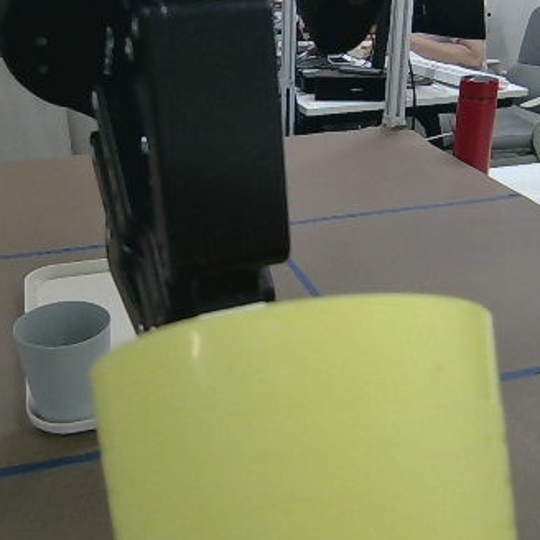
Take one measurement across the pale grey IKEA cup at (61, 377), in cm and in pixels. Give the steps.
Actual size: about 10.1 cm
Edge pixels: (61, 302), (61, 422)
Apparent size = 422 - 302 = 120 px
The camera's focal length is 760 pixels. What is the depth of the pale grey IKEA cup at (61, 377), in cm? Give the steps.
Distance = focal length * actual size / apparent size = 760 * 10.1 / 120 = 64.0 cm
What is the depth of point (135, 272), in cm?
22.0
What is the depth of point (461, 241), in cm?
97.3
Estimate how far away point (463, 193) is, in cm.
113.4
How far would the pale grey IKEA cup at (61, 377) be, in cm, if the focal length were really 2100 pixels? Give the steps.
Distance = focal length * actual size / apparent size = 2100 * 10.1 / 120 = 176.8 cm
